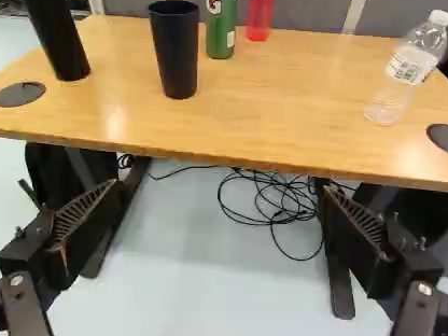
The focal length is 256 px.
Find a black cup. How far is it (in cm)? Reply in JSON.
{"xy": [177, 52], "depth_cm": 45.8}
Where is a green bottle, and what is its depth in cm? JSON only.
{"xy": [221, 14], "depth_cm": 59.9}
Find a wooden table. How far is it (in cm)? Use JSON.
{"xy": [296, 105], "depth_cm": 53.0}
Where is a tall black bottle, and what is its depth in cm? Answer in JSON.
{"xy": [51, 14], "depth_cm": 48.0}
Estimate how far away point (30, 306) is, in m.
0.092
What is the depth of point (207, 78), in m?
0.601
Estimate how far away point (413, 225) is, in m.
0.900
